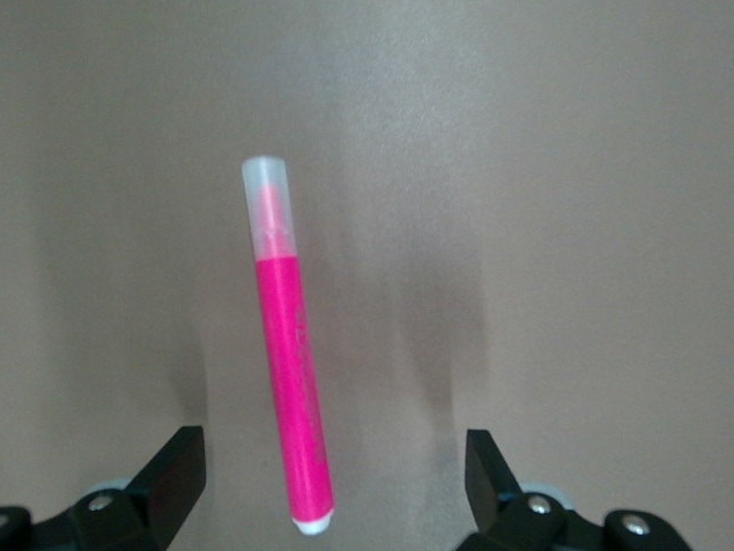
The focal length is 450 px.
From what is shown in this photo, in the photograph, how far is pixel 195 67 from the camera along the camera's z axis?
0.163 m

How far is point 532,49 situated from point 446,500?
0.174 metres

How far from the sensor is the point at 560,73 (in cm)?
16.9

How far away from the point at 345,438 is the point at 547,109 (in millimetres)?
145

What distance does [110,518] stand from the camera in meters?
0.100

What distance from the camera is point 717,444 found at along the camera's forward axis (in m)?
0.171

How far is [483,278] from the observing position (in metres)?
0.167

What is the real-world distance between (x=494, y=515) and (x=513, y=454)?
0.190ft

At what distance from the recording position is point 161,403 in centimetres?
16.2

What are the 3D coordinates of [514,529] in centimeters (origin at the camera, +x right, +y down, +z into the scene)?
(3.2, 5.5, 9.5)

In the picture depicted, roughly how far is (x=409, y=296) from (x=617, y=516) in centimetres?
9.2

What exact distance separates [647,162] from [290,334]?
15.0 centimetres

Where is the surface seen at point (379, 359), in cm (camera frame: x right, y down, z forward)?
(0.5, 3.1, 16.6)

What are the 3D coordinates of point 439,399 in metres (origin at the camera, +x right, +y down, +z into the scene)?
(0.027, 0.046, 0.166)

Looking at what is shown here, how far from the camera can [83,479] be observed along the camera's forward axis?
6.32 inches

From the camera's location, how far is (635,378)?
0.556 feet

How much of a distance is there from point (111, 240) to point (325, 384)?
94mm

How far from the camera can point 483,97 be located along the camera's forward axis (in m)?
0.168
